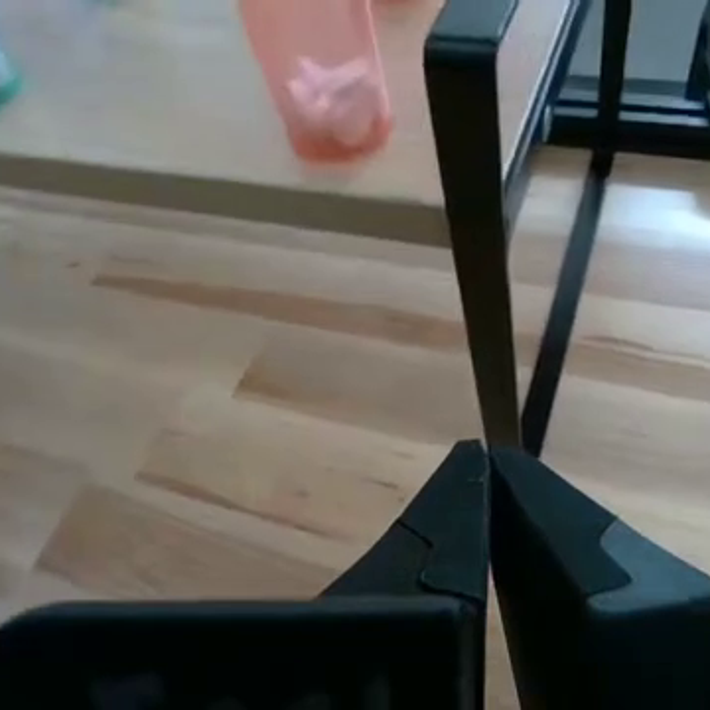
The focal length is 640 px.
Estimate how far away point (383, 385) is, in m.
0.278
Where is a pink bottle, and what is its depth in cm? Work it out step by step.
Pixel: (312, 36)
Edges: (269, 84), (380, 65)
Size in pixels = √((380 − 269)² + (84 − 65)²) = 113 px
Actual size ≈ 2.1 cm
Depth = focal length × actual size ÷ size in pixels = 640 × 2.1 ÷ 113 = 11.9 cm
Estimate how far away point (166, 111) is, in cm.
14.5
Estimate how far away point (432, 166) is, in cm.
12.2
